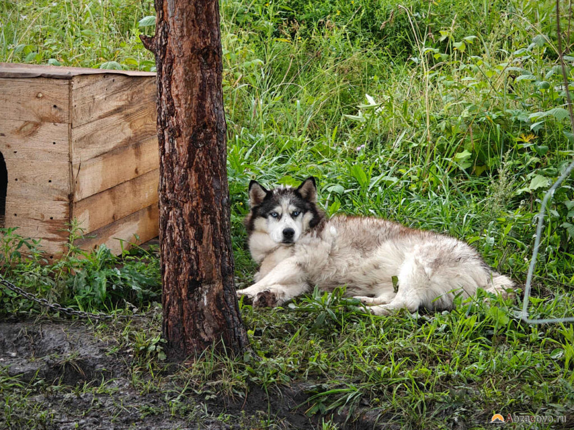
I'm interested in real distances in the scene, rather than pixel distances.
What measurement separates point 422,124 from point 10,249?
5.61 meters

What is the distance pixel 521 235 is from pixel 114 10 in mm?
7710

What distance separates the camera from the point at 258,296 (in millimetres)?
7738

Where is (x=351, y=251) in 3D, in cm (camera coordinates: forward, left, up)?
(854, -47, -27)

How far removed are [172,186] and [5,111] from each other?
2.41 meters

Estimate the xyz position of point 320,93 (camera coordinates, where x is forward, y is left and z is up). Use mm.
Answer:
(14336, -417, 1500)

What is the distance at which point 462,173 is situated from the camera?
11.6 m

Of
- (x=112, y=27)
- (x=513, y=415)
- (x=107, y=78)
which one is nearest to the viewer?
(x=513, y=415)

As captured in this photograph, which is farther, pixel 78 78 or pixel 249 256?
pixel 249 256

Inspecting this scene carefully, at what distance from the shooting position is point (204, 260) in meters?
5.83

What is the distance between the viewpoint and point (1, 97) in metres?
7.67

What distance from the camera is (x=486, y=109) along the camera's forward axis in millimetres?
11852

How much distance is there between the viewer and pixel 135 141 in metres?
9.12

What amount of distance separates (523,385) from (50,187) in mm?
3508

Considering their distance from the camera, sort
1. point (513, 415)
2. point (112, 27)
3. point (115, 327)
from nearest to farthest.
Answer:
1. point (513, 415)
2. point (115, 327)
3. point (112, 27)

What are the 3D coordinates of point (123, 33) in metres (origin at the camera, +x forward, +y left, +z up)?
(15.60, 2.19, 2.44)

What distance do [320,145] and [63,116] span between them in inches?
210

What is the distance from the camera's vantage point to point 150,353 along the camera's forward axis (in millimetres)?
6191

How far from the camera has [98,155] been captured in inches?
324

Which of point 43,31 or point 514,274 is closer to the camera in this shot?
point 514,274

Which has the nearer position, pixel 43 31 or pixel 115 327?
pixel 115 327

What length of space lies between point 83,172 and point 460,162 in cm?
458

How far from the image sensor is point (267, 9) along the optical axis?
52.6ft
